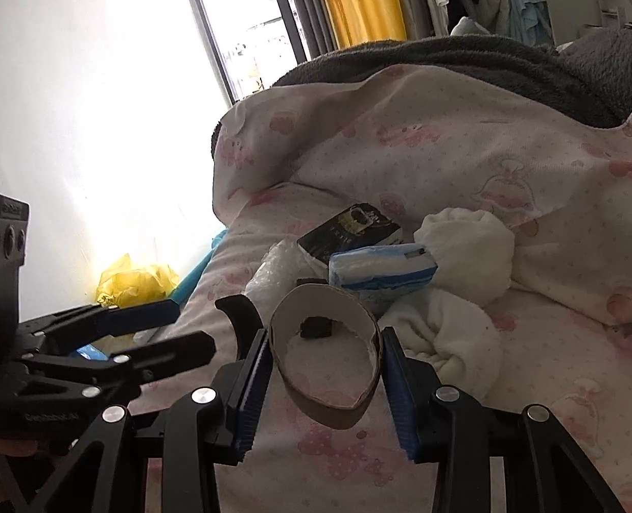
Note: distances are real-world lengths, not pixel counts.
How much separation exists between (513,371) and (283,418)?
13.0 cm

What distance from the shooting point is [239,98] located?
2181mm

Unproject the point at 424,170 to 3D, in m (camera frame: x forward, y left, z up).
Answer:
(0.238, -0.087, 0.070)

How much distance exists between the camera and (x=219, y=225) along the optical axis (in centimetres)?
143.3

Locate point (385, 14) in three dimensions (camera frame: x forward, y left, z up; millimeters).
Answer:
(1409, -400, 1424)

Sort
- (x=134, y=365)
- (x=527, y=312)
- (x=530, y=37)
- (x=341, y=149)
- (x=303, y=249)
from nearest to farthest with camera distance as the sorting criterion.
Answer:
1. (x=134, y=365)
2. (x=527, y=312)
3. (x=303, y=249)
4. (x=341, y=149)
5. (x=530, y=37)

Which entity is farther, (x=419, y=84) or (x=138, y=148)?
(x=138, y=148)

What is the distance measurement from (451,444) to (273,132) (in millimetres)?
347

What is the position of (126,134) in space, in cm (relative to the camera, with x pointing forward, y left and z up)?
(119.1, 88.5, 56.4)

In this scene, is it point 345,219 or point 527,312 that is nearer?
point 527,312

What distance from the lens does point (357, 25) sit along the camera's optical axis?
146.1 centimetres

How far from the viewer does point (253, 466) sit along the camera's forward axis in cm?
13.3

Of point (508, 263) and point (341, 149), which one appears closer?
point (508, 263)

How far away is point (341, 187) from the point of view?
32.4 cm

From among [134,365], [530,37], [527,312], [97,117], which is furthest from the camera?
[530,37]

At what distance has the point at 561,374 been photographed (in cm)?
12.4

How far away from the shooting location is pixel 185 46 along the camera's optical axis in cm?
161.3

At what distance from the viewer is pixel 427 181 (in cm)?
23.7

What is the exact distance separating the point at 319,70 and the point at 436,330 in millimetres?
321

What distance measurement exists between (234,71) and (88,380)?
2.561 metres

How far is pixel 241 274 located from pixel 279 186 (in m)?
0.181

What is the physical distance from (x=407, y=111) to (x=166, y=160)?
1527mm

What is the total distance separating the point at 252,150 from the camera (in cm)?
36.1
